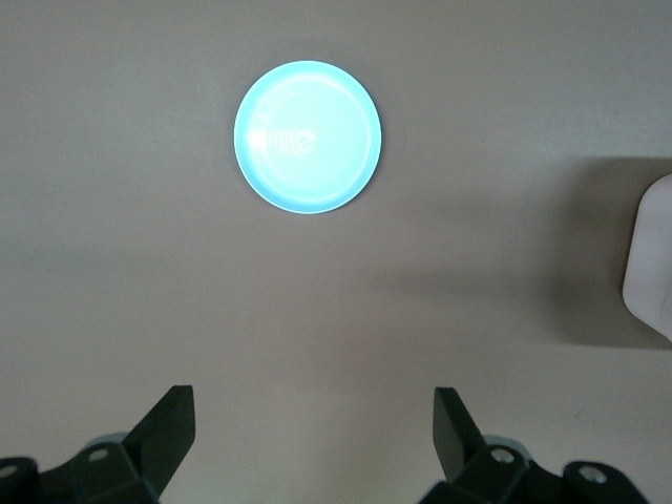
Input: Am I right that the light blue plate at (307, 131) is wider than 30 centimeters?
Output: No
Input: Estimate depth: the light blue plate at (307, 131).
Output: 20.5 inches
